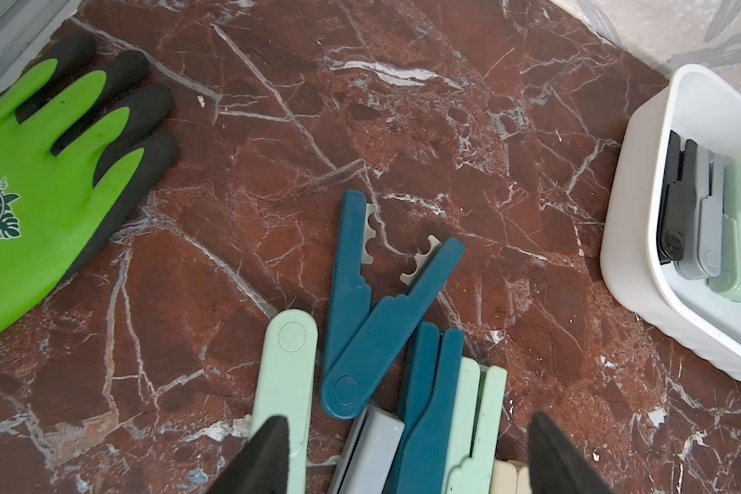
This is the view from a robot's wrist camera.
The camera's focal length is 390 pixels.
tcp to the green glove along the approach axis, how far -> 13.1 cm
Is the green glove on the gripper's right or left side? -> left
